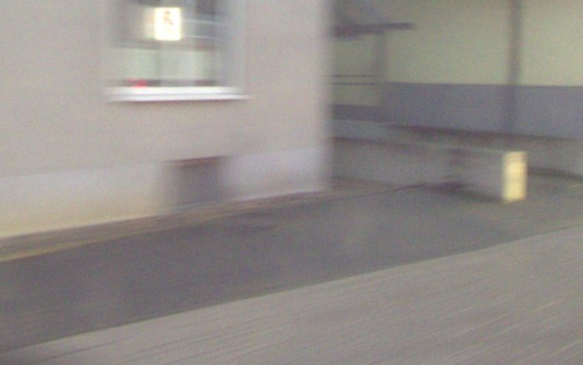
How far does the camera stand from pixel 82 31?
20.3 ft

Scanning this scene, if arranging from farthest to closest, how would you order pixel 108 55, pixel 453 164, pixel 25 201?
pixel 453 164 > pixel 108 55 > pixel 25 201

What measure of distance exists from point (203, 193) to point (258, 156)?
82 centimetres

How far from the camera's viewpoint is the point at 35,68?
5868 mm

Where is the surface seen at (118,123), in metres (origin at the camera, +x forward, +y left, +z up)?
(6.66, 1.62, 0.52)

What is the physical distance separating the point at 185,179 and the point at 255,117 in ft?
3.70

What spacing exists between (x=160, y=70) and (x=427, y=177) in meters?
4.56

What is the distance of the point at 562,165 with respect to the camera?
41.6 ft

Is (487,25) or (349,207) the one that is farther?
(487,25)

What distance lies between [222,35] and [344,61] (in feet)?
30.3

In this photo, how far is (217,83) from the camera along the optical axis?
7.79 meters

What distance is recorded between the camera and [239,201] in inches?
320

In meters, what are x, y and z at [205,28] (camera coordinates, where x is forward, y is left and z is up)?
(8.19, 0.98, 1.69)

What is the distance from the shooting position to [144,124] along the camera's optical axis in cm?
691

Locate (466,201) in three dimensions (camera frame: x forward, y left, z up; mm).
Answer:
(9291, -2042, -188)

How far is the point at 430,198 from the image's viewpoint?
920 cm

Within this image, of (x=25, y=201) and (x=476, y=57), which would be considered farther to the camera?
(x=476, y=57)

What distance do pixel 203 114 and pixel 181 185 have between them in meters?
0.77

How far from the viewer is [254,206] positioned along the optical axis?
7.88 metres

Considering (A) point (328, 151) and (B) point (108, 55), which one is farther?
(A) point (328, 151)

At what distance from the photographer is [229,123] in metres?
7.92

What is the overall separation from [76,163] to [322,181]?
3832 millimetres

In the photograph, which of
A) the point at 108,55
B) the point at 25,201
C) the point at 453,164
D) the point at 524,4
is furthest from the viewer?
the point at 524,4
